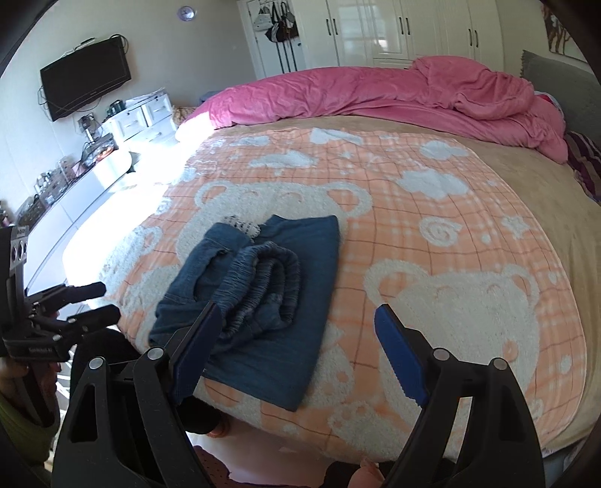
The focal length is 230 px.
**Question:** The crumpled pink duvet near 375,94 and the spot at 146,187: distance? A rough figure will do.
**Answer:** It's about 844mm.

**Question:** Let me know the depth of the crumpled pink duvet near 375,94. A rough figure will do.
**Answer:** Its depth is about 664mm.

**Question:** Is the spot at 146,187 more in the foreground than the spot at 192,363?
**Answer:** nope

**Question:** Give me the range from the camera to the spot at 309,258. A rough figure will do.
**Answer:** It's about 268mm away.

**Question:** Estimate how far from the lens the spot at 204,172 is. A rough figure will do.
**Answer:** Looks like 566mm.

**Question:** Could you estimate how far the spot at 331,157 is from the camera? A rough figure will do.
**Answer:** Depth: 486mm.

**Question:** Which lies at the greater depth: the spot at 153,78 or the spot at 311,210?
**Answer:** The spot at 153,78 is deeper.

**Question:** Distance, the spot at 153,78 to the spot at 311,210? A rough figure will do.
**Answer:** It comes to 2265mm.

